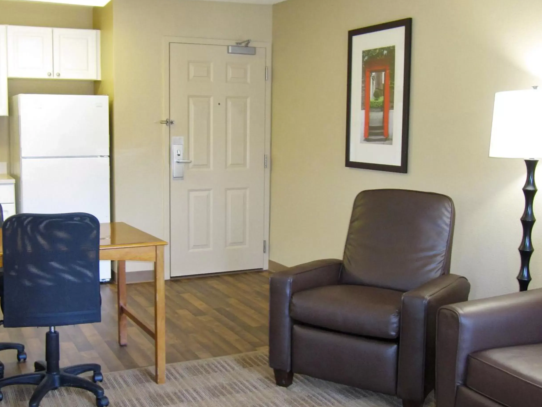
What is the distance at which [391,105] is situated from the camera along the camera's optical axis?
4383 millimetres

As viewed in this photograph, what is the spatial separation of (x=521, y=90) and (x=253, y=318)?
2349 millimetres

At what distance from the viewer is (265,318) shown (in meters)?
4.59

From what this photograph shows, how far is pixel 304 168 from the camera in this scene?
215 inches

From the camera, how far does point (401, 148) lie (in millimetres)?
4293

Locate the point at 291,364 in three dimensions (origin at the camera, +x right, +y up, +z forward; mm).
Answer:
(100, -804, 3321)

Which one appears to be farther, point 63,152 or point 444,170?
point 63,152

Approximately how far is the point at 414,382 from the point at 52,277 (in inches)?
66.1

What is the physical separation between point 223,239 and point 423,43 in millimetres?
2605

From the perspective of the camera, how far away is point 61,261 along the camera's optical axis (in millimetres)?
2954

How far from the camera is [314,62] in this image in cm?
528

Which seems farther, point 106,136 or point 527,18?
point 106,136

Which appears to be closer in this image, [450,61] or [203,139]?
[450,61]

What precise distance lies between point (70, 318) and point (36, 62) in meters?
3.08

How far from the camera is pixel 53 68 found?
5457mm

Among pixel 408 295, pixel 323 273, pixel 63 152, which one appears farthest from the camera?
pixel 63 152

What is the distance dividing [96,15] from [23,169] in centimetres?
161

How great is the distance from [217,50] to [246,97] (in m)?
0.47

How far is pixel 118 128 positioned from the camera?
214 inches

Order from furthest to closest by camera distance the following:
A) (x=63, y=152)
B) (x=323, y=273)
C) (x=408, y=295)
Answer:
(x=63, y=152) > (x=323, y=273) > (x=408, y=295)

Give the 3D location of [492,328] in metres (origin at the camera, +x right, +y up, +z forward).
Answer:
(0.87, -0.49, 2.61)

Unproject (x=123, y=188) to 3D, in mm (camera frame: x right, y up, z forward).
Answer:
(-1222, 120, 5498)

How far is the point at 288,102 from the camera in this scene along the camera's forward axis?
567cm
